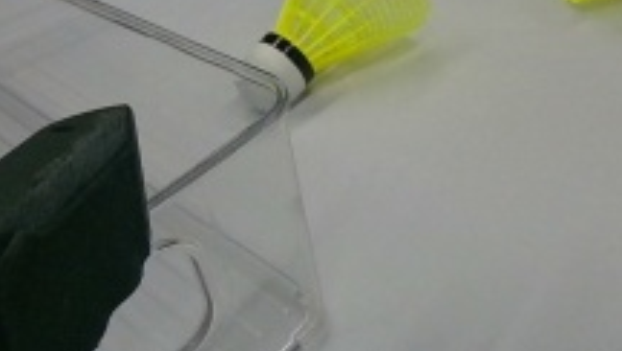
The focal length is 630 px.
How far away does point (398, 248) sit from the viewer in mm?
197

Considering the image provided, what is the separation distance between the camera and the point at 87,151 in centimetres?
8.3

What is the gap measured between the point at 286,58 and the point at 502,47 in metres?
0.100

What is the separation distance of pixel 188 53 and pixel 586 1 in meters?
0.230

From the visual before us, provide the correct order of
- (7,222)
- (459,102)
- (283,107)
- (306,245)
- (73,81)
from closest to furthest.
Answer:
(7,222) → (283,107) → (306,245) → (73,81) → (459,102)

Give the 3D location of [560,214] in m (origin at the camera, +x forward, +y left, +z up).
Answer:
(0.197, -0.081, -0.013)

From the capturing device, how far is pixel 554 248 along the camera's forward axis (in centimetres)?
18.7

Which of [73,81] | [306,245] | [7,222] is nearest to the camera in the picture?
[7,222]

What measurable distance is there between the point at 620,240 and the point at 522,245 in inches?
1.19

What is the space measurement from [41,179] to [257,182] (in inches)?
2.22

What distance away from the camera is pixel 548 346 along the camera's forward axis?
0.534 ft

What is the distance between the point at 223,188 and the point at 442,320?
85 millimetres

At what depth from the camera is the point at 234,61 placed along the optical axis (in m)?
0.137

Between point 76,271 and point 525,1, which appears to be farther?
point 525,1

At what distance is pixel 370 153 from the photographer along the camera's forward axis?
0.234 m

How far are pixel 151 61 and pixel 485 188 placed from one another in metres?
0.116

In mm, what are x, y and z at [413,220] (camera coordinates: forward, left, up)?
(205, -34, -15)

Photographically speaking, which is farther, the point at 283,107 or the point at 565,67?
the point at 565,67

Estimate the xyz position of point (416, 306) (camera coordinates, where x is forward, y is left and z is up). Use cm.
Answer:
(18.0, -3.1, -3.8)

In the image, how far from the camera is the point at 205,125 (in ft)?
0.538

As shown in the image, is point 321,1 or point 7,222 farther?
point 321,1

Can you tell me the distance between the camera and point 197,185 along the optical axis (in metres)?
0.115

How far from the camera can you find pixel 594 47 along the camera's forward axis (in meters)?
0.266
